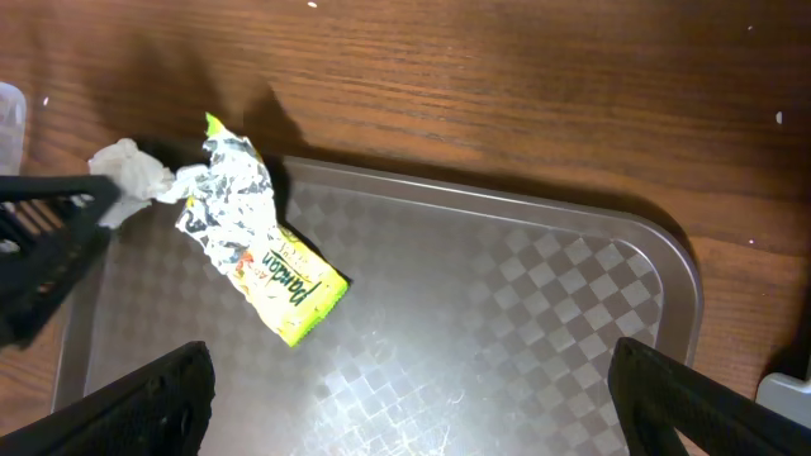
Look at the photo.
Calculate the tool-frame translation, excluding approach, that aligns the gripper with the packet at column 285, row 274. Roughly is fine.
You'd move 8 cm left and 7 cm down.

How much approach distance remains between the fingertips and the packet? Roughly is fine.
Still 16 cm.

